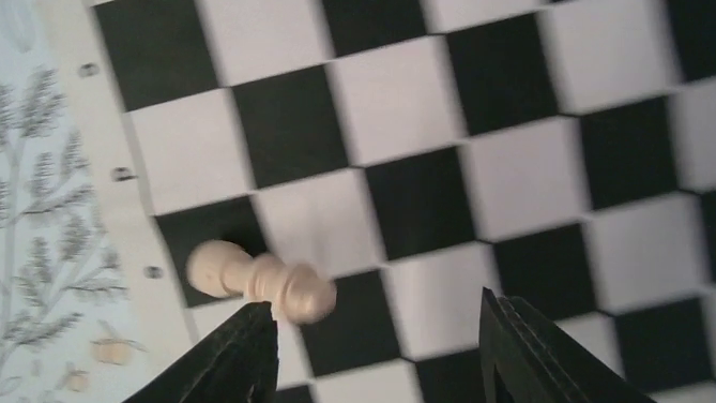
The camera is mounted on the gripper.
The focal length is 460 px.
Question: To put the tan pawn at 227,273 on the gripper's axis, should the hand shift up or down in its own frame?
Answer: Shift down.

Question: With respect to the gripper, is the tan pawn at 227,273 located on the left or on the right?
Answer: Left, as far as I can tell.

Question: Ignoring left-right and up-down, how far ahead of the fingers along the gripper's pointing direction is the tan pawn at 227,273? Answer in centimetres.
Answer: Estimated 5 centimetres.

